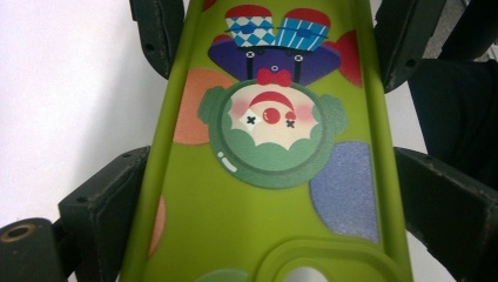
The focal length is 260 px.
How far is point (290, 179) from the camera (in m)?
0.08
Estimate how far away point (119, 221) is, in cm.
6.3
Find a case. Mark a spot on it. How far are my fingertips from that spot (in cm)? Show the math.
Where the fingertips would meet: pixel (270, 158), depth: about 11.4 cm
Case: pixel (258, 234), depth: about 7.1 cm
Forward = object depth - fingertip depth = 7.1 - 11.4 = -4.3 cm
Right of the fingertips: about -0.7 cm
Down from the fingertips: about 1.8 cm
Total distance = sqrt(forward^2 + right^2 + down^2) = sqrt((-4.3)^2 + (-0.7)^2 + 1.8^2) = 4.7 cm
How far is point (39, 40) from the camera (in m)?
0.20
